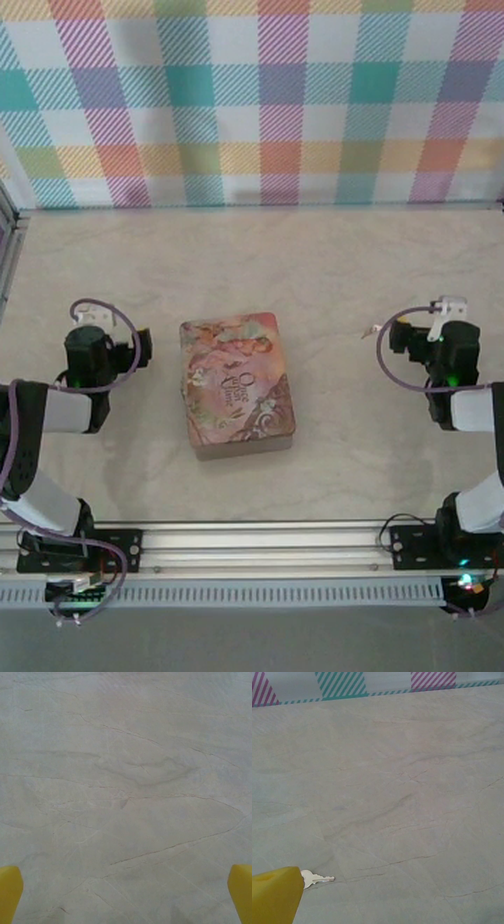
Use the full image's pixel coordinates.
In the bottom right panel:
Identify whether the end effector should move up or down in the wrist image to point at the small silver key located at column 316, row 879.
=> Down.
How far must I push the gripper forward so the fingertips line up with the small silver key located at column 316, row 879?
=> 51 mm.
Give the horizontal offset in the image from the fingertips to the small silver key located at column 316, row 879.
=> Left: 70 mm.
